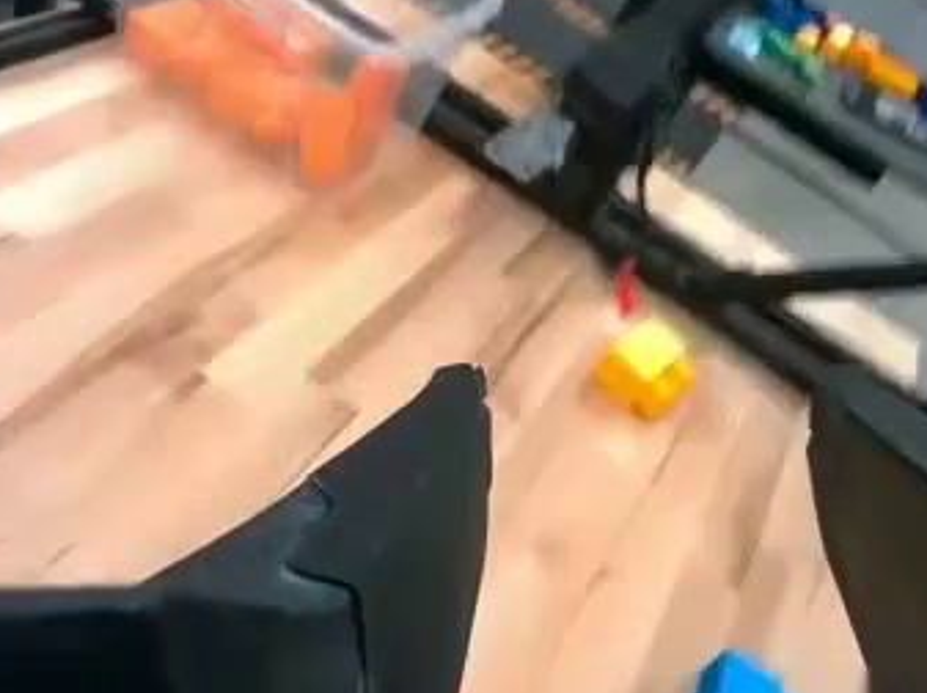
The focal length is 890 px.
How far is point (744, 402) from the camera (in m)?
0.712
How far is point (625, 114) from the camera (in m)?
0.683
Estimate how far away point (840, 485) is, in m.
0.093
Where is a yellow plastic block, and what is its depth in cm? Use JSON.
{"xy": [647, 364], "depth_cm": 64.8}
